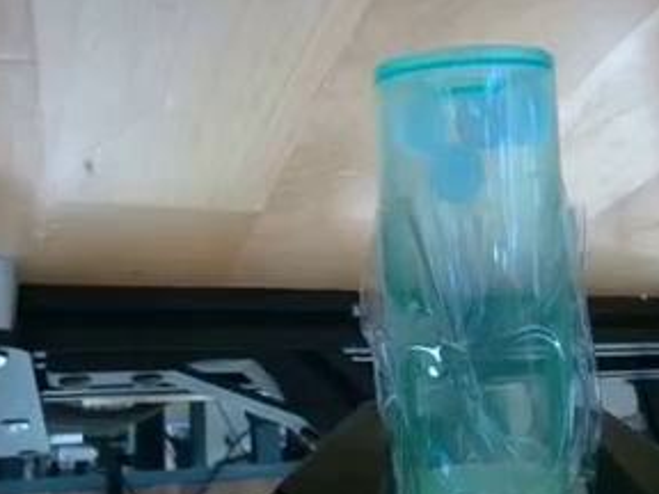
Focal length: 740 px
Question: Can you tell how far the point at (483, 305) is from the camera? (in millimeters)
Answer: 84 mm

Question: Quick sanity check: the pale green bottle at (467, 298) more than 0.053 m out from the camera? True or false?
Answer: true

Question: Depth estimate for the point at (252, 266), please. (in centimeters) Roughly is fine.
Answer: 22 cm

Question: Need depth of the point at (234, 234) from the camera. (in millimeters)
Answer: 198 mm

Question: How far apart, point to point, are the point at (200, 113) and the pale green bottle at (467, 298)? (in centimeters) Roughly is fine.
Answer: 8 cm

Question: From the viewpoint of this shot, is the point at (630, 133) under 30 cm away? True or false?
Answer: true

